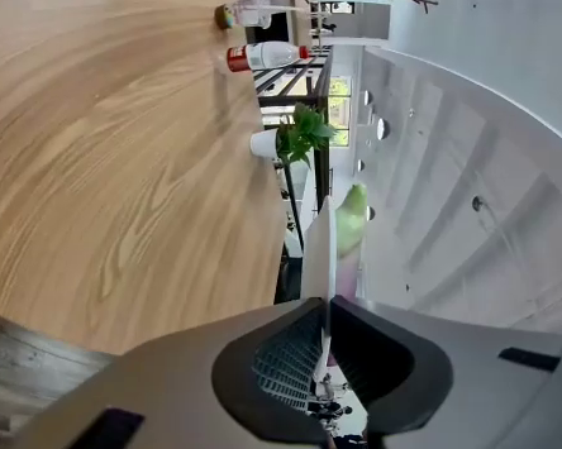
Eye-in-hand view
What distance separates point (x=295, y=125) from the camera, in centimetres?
Around 52.9 centimetres.
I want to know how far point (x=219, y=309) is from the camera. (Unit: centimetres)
Around 48.2 centimetres.
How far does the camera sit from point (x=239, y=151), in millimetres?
Around 554 millimetres.
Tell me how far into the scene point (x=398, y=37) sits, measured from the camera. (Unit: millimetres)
Around 2446 millimetres.
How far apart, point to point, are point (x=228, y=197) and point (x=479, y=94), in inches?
Around 66.1 inches.
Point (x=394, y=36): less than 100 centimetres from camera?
No.
